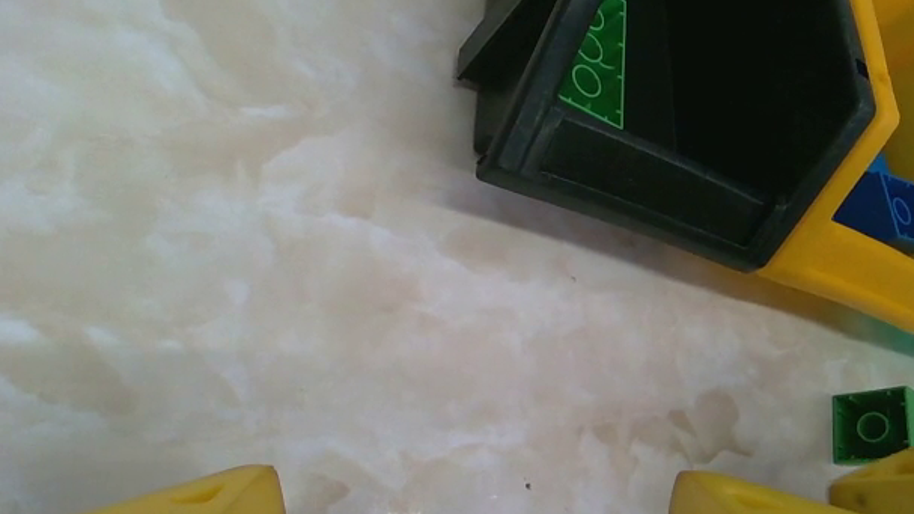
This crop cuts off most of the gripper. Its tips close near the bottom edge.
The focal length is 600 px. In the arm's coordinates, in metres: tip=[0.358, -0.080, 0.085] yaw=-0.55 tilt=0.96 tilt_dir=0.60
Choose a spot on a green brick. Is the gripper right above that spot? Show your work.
Green brick: pixel (878, 424)
Going straight down, the gripper lands at: (332, 507)
Offset right in the picture ≈ 0.229 m
Offset up in the picture ≈ 0.037 m
Picture right, in the arm's axes = (cos(yaw), sin(yaw)) = (cos(-0.55), sin(-0.55)) = (0.853, -0.523)
Picture up, in the arm's axes = (-sin(yaw), cos(yaw)) = (0.523, 0.853)
Move = offset right * picture right + offset up * picture up = 0.229 * (0.853, -0.523) + 0.037 * (0.523, 0.853) = (0.215, -0.088) m
Goal = tip + move = (0.358, -0.080) + (0.215, -0.088) = (0.573, -0.168) m
Length of the move = sqrt(0.215^2 + (-0.088)^2) = 0.232 m
Lined up (within 0.02 m)? 0.232 >= 0.02, so no
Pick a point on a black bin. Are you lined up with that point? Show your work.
Black bin: pixel (667, 70)
Going straight down, the gripper lands at: (332, 507)
Offset right in the picture ≈ 0.136 m
Offset up in the picture ≈ 0.193 m
Picture right, in the arm's axes = (cos(yaw), sin(yaw)) = (cos(-0.55), sin(-0.55)) = (0.853, -0.523)
Picture up, in the arm's axes = (-sin(yaw), cos(yaw)) = (0.523, 0.853)
Move = offset right * picture right + offset up * picture up = 0.136 * (0.853, -0.523) + 0.193 * (0.523, 0.853) = (0.217, 0.094) m
Goal = tip + move = (0.358, -0.080) + (0.217, 0.094) = (0.575, 0.014) m
Length of the move = sqrt(0.217^2 + 0.094^2) = 0.236 m
Lined up (within 0.02 m)? 0.236 >= 0.02, so no
